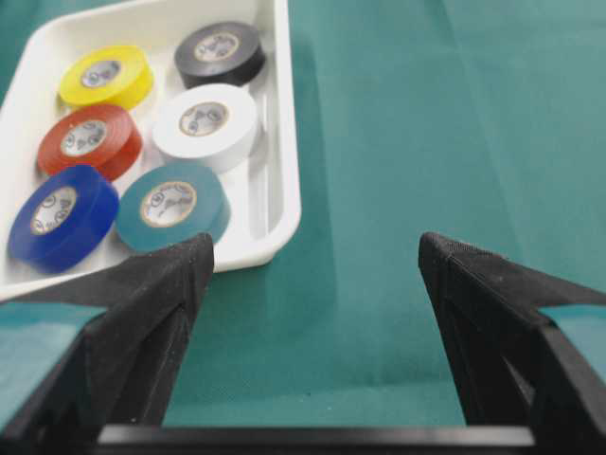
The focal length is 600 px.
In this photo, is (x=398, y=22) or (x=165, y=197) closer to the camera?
(x=165, y=197)

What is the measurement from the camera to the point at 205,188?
15.29 inches

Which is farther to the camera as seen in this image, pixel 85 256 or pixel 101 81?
pixel 101 81

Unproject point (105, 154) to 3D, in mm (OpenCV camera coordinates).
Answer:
(-134, -49, 429)

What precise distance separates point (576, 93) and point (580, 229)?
11.7 cm

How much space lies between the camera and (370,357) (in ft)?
1.034

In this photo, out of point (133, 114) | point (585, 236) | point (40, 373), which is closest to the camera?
point (40, 373)

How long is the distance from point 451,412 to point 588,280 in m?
0.105

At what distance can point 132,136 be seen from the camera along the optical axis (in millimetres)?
441

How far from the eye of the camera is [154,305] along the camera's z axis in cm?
12.8

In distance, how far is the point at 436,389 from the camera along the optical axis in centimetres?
29.8

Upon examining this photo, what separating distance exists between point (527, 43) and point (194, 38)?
26.4 centimetres

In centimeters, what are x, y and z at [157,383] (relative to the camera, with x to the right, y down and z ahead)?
(-3.0, 3.5, 13.2)

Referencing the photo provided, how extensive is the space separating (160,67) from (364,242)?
0.875 feet

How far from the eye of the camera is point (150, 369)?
13.3 cm

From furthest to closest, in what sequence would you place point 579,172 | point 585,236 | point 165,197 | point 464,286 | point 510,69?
point 510,69, point 165,197, point 579,172, point 585,236, point 464,286

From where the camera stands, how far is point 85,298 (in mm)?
111

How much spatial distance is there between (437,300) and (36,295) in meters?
0.090

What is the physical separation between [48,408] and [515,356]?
7.4 centimetres

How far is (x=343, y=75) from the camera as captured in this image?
465 mm

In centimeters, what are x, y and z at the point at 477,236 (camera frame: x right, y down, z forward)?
(10.7, 0.8, 34.9)

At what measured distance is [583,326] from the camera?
9.1cm

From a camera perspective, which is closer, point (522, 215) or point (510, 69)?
point (522, 215)
